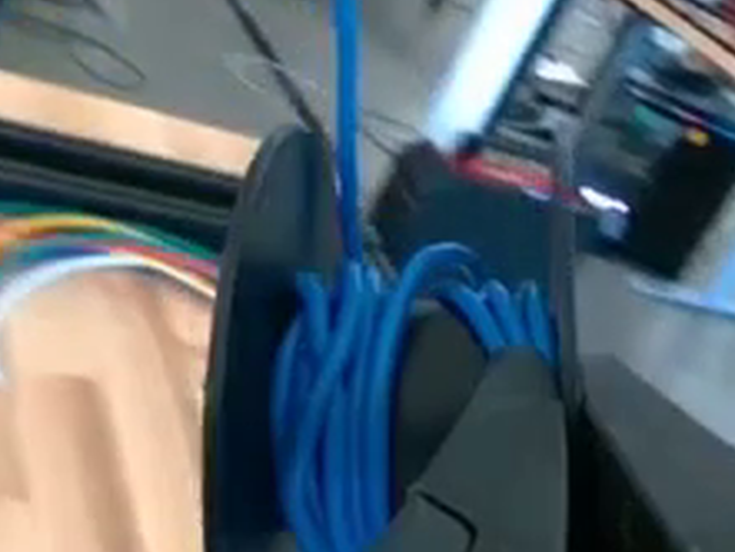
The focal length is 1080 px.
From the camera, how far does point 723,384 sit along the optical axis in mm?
3024

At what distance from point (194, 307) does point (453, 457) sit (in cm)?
53.6

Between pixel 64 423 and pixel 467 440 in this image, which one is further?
pixel 64 423

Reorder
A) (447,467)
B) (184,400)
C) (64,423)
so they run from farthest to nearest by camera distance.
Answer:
1. (184,400)
2. (64,423)
3. (447,467)

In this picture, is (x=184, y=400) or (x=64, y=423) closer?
(x=64, y=423)

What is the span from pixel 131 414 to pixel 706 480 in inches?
17.92

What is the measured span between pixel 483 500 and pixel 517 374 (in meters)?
0.03

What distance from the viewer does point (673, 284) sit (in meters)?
3.55

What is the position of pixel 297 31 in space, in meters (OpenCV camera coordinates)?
(-0.262, -0.943, 4.110)

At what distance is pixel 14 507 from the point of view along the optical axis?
433mm

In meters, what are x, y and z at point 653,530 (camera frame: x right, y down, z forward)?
(0.018, 0.016, 0.068)

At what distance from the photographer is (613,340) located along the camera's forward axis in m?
2.96

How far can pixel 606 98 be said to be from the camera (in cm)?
362.3

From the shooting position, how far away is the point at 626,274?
11.352 feet

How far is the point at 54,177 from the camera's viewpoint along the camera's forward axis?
63.0cm

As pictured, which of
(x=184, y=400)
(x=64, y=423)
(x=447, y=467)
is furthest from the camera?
(x=184, y=400)

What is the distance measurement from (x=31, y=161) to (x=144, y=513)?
0.909 feet

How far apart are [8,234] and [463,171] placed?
1.79 meters

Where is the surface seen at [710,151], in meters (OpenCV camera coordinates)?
(1.110, -0.404, 3.366)

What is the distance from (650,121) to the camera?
3467mm

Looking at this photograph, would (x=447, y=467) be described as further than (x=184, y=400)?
No

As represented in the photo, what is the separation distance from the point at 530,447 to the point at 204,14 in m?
3.90

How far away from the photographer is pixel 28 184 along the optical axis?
611mm
